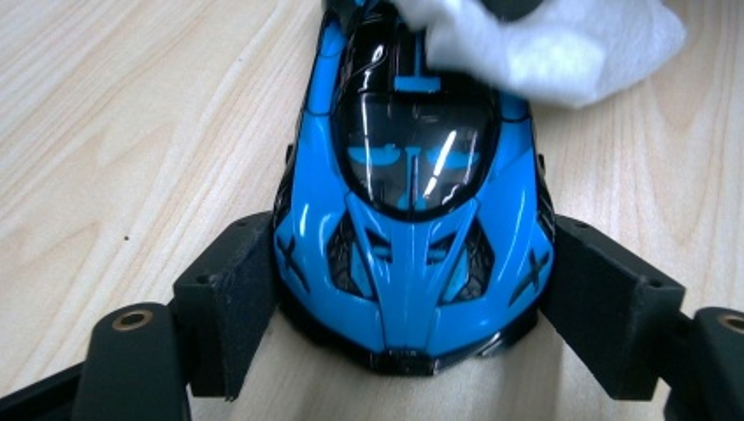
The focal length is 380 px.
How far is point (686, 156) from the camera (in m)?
0.12
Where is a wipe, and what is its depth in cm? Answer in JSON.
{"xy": [564, 57], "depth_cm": 8.5}
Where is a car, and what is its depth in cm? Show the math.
Location: (414, 221)
Endpoints: (287, 161), (553, 232)
Apparent size = √((553 - 287)² + (232 - 161)²) = 275 px
Physical size ≈ 6.1 cm
Depth = focal length × physical size / apparent size = 380 × 6.1 / 275 = 8.4 cm
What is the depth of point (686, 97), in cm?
13.4
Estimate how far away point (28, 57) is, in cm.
15.5
